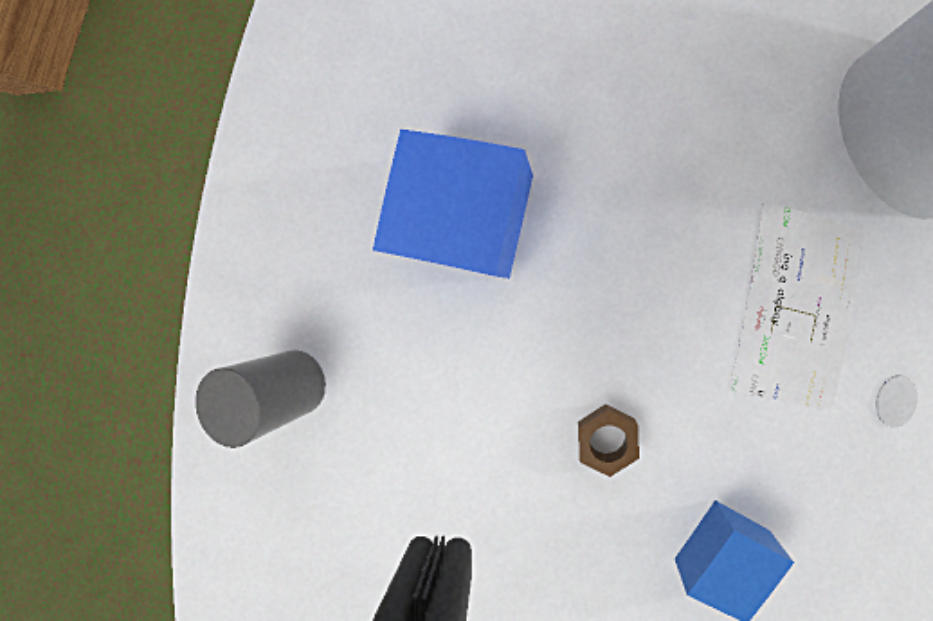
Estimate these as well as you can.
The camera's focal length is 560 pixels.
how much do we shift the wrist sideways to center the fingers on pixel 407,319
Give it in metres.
left 0.026 metres
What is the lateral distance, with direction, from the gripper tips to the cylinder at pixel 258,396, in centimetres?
left 7.6 centimetres
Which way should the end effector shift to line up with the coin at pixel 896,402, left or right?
right
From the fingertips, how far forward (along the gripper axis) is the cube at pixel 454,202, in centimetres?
about 5.6 centimetres
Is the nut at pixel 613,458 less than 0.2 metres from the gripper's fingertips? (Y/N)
Y
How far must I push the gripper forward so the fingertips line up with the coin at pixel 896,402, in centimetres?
about 8.4 centimetres
